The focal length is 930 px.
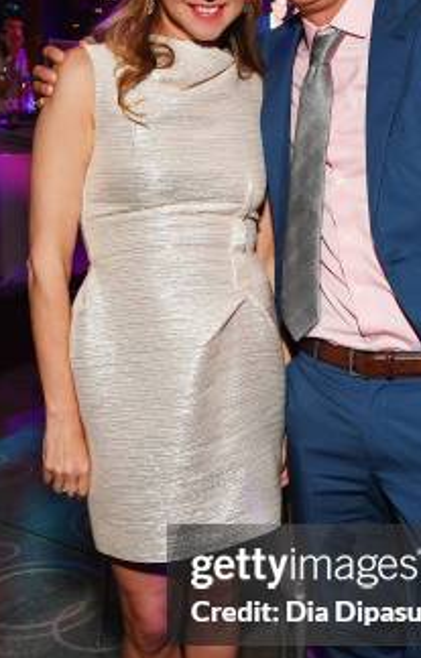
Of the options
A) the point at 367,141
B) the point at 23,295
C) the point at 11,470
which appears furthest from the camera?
the point at 23,295

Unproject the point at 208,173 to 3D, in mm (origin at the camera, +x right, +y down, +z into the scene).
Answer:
(-2, -243, 1470)

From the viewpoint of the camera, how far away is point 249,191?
4.99 ft

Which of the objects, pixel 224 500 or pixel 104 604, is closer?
pixel 224 500

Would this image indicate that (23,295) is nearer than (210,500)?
No

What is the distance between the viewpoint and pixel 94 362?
1.48m

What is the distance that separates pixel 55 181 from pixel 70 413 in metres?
0.37

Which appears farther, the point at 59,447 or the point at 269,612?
the point at 269,612

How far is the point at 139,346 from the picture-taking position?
4.77ft

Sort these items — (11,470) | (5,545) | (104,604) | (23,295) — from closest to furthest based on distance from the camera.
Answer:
(104,604) < (5,545) < (11,470) < (23,295)

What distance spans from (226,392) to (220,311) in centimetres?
13

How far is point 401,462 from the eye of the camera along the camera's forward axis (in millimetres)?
1434

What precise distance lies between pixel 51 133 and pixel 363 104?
48 cm

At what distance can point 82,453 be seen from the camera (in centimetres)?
154

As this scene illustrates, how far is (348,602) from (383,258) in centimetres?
87

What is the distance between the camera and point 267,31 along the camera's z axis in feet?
5.43

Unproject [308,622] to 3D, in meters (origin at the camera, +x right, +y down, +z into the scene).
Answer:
(0.21, 0.62, 1.92)

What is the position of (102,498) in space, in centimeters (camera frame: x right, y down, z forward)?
(-18, 28, 154)

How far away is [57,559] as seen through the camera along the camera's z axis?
2.83m

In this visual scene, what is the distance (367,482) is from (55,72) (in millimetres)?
845

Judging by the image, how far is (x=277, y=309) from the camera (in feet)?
5.27

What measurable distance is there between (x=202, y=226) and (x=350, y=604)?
3.05 ft

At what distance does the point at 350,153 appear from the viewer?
1.44 m
